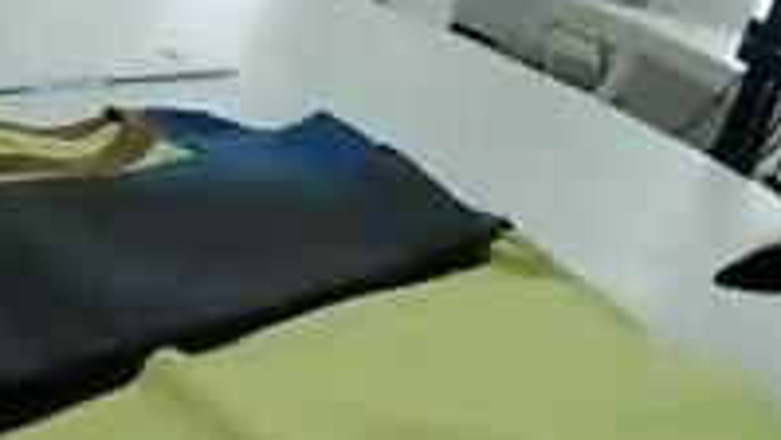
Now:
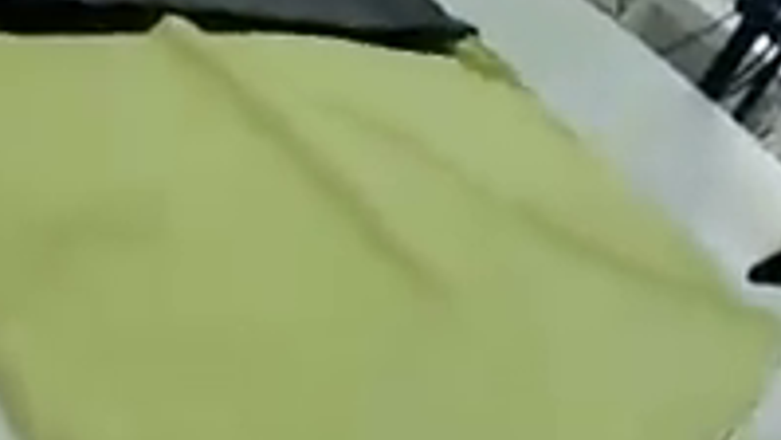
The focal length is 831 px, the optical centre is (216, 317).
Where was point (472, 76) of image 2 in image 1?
[511, 283]
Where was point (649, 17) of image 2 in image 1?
[639, 72]
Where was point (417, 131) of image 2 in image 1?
[471, 416]
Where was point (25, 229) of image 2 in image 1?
out of view
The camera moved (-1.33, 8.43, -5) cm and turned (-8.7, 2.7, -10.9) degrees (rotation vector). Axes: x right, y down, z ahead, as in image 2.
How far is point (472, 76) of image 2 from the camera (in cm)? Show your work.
Match in image 1: (511, 283)
Lens distortion: too large to triangulate
Estimated depth ≈ 42.0 cm
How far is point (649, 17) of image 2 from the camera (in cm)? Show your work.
Match in image 1: (639, 72)
Lens distortion: too large to triangulate
Estimated depth ≈ 213.5 cm
